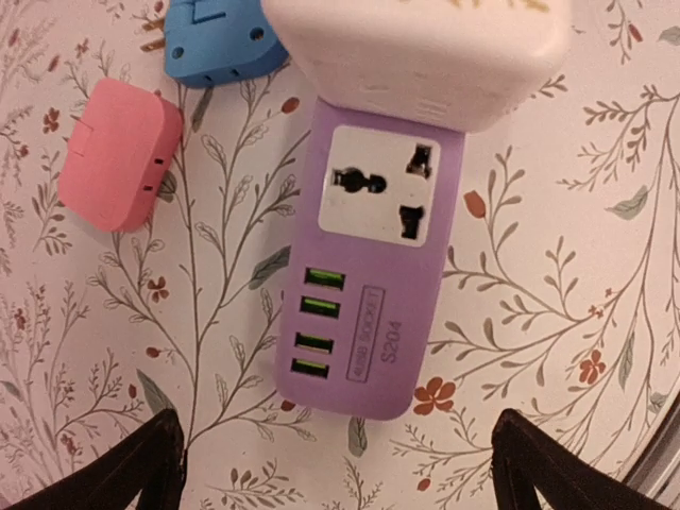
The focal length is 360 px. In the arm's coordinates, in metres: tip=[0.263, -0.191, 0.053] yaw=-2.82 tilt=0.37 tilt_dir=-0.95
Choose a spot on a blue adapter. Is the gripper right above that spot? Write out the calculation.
Blue adapter: pixel (220, 41)
Spot straight below the gripper: (345, 398)
Offset right in the image ~ -0.053 m
Offset up in the image ~ 0.133 m
Image right, in the arm's axes = (cos(yaw), sin(yaw)) = (cos(-2.82), sin(-2.82)) = (-0.949, -0.316)
Image up, in the arm's axes = (-sin(yaw), cos(yaw)) = (0.316, -0.949)
Move = offset right * image right + offset up * image up = -0.053 * (-0.949, -0.316) + 0.133 * (0.316, -0.949) = (0.092, -0.109) m
Goal = tip + move = (0.263, -0.191) + (0.092, -0.109) = (0.355, -0.300) m
Length of the move = sqrt(0.092**2 + (-0.109)**2) = 0.143 m
Lined up (within 0.02 m)? 0.143 >= 0.02, so no
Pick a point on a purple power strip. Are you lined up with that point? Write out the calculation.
Purple power strip: pixel (364, 377)
Spot straight below the gripper: (345, 398)
Offset right in the image ~ 0.006 m
Offset up in the image ~ 0.009 m
Image right, in the arm's axes = (cos(yaw), sin(yaw)) = (cos(-2.82), sin(-2.82)) = (-0.949, -0.316)
Image up, in the arm's axes = (-sin(yaw), cos(yaw)) = (0.316, -0.949)
Move = offset right * image right + offset up * image up = 0.006 * (-0.949, -0.316) + 0.009 * (0.316, -0.949) = (-0.003, -0.010) m
Goal = tip + move = (0.263, -0.191) + (-0.003, -0.010) = (0.260, -0.201) m
Length of the move = sqrt((-0.003)**2 + (-0.010)**2) = 0.010 m
Lined up (within 0.02 m)? 0.010 < 0.02, so yes
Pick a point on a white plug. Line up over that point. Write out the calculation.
White plug: pixel (452, 64)
Spot straight below the gripper: (345, 398)
Offset right in the image ~ 0.023 m
Offset up in the image ~ 0.087 m
Image right, in the arm's axes = (cos(yaw), sin(yaw)) = (cos(-2.82), sin(-2.82)) = (-0.949, -0.316)
Image up, in the arm's axes = (-sin(yaw), cos(yaw)) = (0.316, -0.949)
Move = offset right * image right + offset up * image up = 0.023 * (-0.949, -0.316) + 0.087 * (0.316, -0.949) = (0.006, -0.090) m
Goal = tip + move = (0.263, -0.191) + (0.006, -0.090) = (0.269, -0.281) m
Length of the move = sqrt(0.006**2 + (-0.090)**2) = 0.090 m
Lined up to begin with (within 0.02 m)? 0.090 >= 0.02, so no
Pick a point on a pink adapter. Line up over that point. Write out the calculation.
Pink adapter: pixel (123, 140)
Spot straight below the gripper: (345, 398)
Offset right in the image ~ -0.098 m
Offset up in the image ~ 0.096 m
Image right, in the arm's axes = (cos(yaw), sin(yaw)) = (cos(-2.82), sin(-2.82)) = (-0.949, -0.316)
Image up, in the arm's axes = (-sin(yaw), cos(yaw)) = (0.316, -0.949)
Move = offset right * image right + offset up * image up = -0.098 * (-0.949, -0.316) + 0.096 * (0.316, -0.949) = (0.123, -0.060) m
Goal = tip + move = (0.263, -0.191) + (0.123, -0.060) = (0.386, -0.251) m
Length of the move = sqrt(0.123**2 + (-0.060)**2) = 0.137 m
Lined up to begin with (within 0.02 m)? 0.137 >= 0.02, so no
